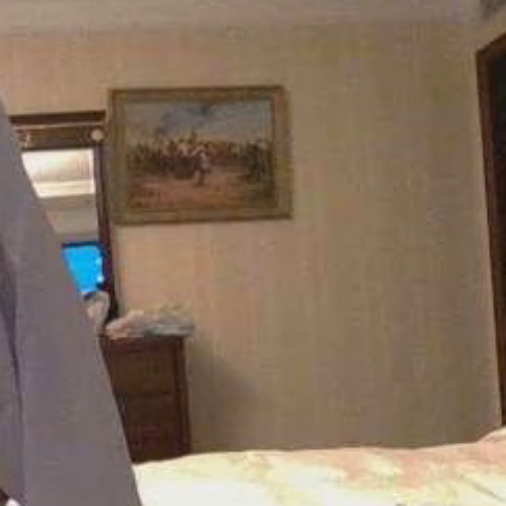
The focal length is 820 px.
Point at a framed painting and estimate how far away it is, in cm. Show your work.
Position in the image: (194, 153)
Endpoints: (110, 157), (289, 152)
Size in pixels = sqrt((289 - 110)^2 + (157 - 152)^2) = 179 px
True size ≈ 84.2 cm
Depth = focal length * true size / size in pixels = 820 * 84.2 / 179 = 385.7 cm
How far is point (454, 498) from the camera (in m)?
1.288
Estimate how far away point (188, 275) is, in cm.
381.3
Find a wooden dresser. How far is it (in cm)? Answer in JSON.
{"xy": [148, 377], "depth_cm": 327.5}
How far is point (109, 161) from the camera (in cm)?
376.4
